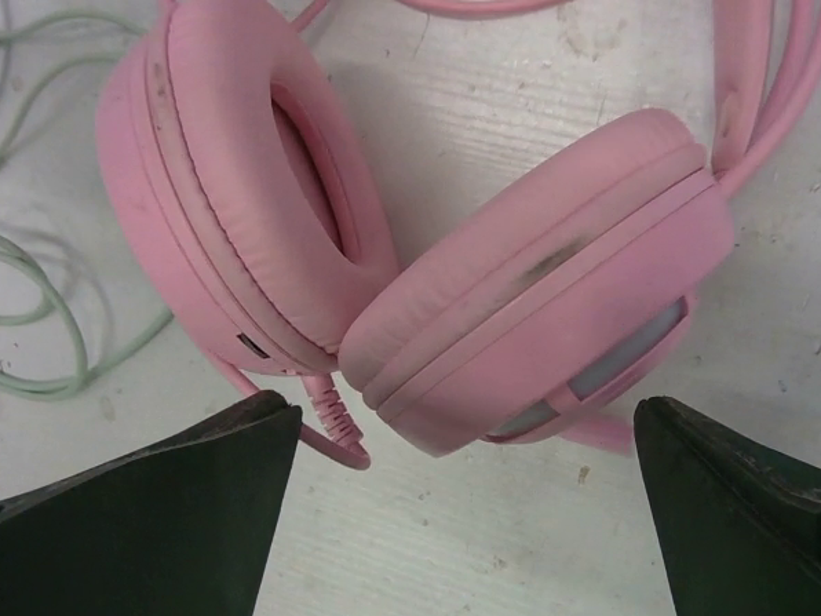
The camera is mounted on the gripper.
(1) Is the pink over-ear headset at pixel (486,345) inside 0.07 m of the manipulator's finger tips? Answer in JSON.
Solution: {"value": true}
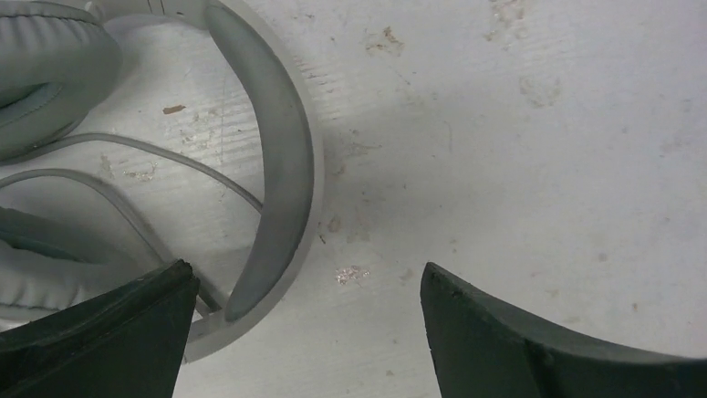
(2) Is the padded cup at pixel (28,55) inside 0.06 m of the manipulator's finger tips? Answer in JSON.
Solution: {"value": false}
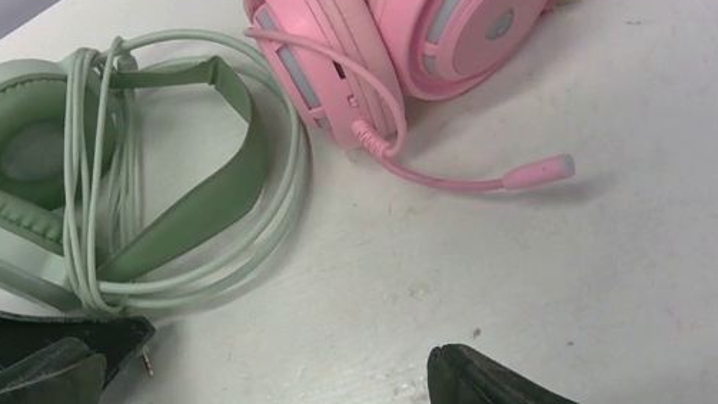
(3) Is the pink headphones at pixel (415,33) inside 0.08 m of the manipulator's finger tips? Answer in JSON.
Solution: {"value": false}
